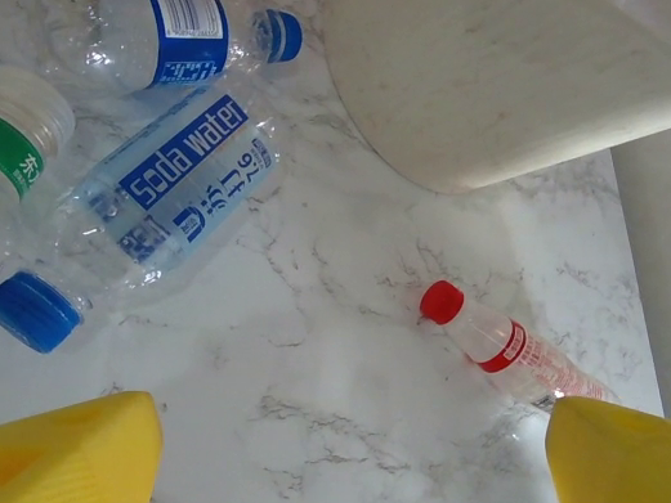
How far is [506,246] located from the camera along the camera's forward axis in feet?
1.555

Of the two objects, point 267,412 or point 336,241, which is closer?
point 267,412

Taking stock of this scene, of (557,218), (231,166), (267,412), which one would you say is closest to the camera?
(231,166)

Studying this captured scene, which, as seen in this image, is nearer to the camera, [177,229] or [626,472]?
[626,472]

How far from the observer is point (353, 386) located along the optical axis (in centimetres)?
32.8

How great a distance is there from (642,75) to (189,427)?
0.974 feet

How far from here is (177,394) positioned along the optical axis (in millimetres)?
260

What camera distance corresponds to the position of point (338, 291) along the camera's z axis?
339mm

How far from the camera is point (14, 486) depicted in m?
0.062

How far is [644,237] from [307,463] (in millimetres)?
624

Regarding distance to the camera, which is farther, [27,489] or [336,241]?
[336,241]

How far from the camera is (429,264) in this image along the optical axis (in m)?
0.402

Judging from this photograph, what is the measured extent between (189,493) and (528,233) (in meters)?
0.394

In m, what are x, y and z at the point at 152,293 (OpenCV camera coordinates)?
(-0.095, 0.022, 0.265)

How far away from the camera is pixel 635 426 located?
0.077m

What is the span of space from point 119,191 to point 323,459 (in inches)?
7.67

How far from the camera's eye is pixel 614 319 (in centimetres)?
57.9

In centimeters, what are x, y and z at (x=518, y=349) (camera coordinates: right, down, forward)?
(13.7, 7.3, 37.2)

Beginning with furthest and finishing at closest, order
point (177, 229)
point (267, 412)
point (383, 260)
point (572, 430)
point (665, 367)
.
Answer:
point (665, 367) → point (383, 260) → point (267, 412) → point (177, 229) → point (572, 430)

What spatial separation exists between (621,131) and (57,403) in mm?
348

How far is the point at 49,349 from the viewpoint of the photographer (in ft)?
0.668

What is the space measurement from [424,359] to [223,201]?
206mm

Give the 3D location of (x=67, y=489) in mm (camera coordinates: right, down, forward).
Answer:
(-36, 32, 67)
